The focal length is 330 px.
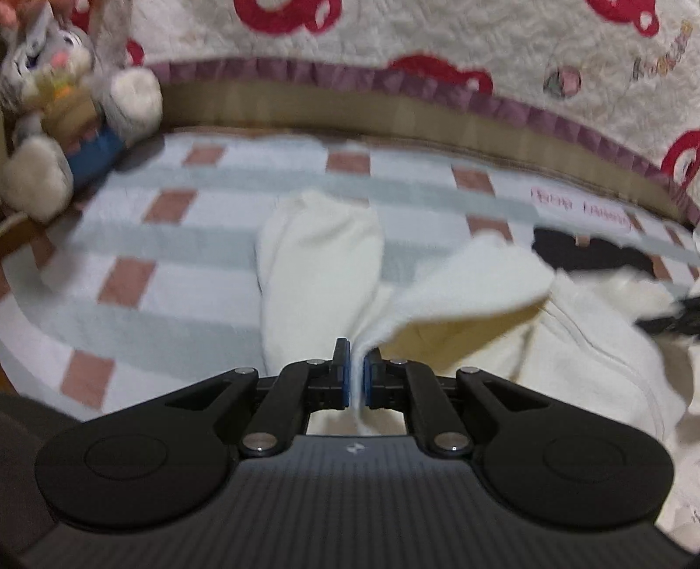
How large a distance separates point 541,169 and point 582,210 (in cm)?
12.0

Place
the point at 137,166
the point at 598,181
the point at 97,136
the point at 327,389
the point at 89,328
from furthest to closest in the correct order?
1. the point at 598,181
2. the point at 137,166
3. the point at 97,136
4. the point at 89,328
5. the point at 327,389

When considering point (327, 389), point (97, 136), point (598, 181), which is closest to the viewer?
point (327, 389)

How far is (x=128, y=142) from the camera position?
1.337 ft

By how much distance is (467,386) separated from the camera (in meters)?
0.086

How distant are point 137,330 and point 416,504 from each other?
0.317 metres

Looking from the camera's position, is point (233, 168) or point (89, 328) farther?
point (233, 168)

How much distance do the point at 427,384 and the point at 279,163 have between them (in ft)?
1.461

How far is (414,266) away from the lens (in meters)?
0.359

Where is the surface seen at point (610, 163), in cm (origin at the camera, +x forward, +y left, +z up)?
(51.1, -54.6, 22.3)

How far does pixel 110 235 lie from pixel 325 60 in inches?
15.97

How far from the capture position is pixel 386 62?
1.462ft

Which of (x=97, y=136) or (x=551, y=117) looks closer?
(x=97, y=136)

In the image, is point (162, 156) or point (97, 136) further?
point (162, 156)

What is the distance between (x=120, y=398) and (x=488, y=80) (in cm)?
64.8

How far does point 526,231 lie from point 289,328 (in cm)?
36.1

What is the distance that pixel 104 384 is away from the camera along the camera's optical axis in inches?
8.88

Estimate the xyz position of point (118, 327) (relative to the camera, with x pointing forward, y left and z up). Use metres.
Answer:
(0.266, 0.236, -0.059)

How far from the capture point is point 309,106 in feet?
1.693

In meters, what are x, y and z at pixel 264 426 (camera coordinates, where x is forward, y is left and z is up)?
(0.065, 0.020, -0.035)

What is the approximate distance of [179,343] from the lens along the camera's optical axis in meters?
0.268

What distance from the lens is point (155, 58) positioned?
0.412 m

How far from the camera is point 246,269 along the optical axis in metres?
0.333
